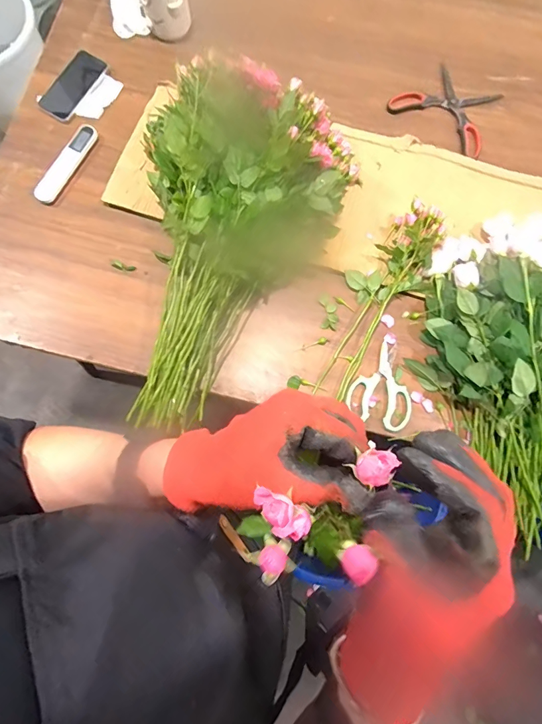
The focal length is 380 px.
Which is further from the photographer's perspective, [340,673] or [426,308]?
[426,308]

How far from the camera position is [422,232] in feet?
2.25

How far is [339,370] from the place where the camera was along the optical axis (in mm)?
682

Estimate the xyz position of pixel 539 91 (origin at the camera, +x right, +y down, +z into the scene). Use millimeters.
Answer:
(592, -595, 841)

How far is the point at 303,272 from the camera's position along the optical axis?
69.4 cm

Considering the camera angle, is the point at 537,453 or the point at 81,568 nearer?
the point at 81,568

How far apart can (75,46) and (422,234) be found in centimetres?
83.3

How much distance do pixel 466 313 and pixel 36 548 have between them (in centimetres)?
65.0

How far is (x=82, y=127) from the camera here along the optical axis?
2.563ft

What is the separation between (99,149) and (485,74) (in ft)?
2.77

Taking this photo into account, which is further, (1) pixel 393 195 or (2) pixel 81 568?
(1) pixel 393 195

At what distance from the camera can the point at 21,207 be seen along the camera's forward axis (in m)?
0.76

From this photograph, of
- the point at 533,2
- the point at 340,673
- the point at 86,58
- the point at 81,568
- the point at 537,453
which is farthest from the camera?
the point at 533,2

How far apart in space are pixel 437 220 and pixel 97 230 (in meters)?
0.65

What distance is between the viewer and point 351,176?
2.445ft

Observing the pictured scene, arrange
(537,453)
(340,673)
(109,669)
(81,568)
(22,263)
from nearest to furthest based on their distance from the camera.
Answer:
(109,669) → (81,568) → (340,673) → (537,453) → (22,263)

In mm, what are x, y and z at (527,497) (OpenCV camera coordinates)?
(431, 227, 633)

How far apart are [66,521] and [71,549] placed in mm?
20

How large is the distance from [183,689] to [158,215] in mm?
730

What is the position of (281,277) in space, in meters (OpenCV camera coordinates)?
(0.020, -0.152, 0.695)

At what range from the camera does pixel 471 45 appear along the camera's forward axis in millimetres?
868

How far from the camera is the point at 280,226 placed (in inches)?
25.45

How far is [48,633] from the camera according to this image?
201 millimetres
